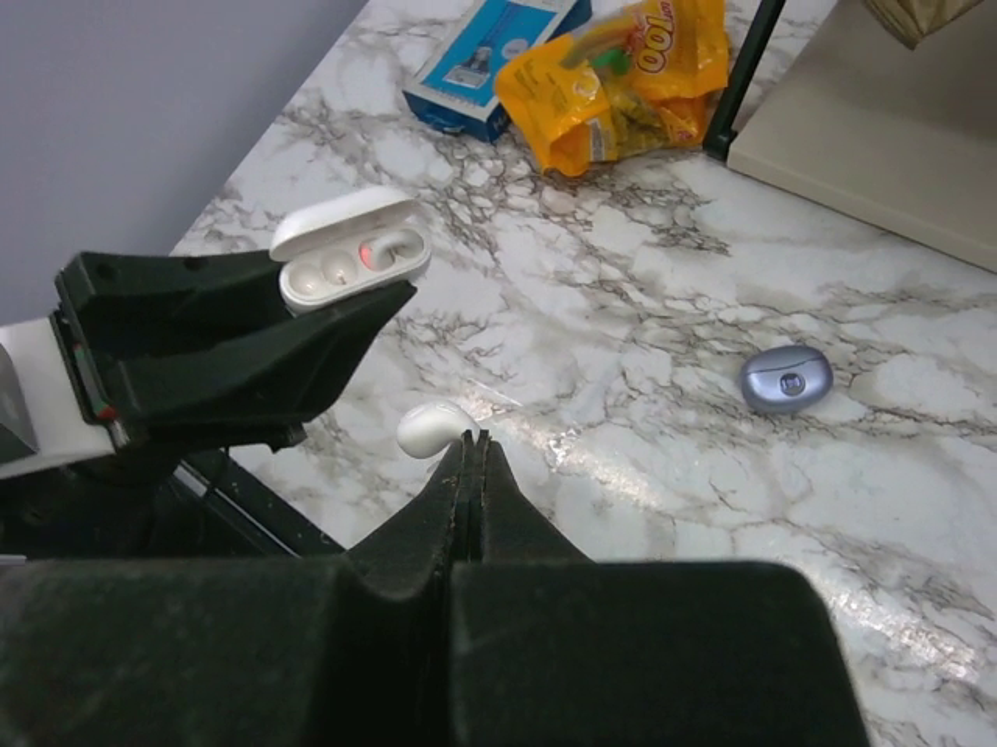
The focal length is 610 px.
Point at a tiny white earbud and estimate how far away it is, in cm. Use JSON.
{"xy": [430, 427], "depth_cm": 15.0}
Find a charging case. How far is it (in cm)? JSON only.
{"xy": [317, 241], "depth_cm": 24.9}
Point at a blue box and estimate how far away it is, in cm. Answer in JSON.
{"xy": [452, 94], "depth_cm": 61.8}
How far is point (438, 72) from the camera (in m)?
0.636
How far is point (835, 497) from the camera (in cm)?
42.5
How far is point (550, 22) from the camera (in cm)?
61.6
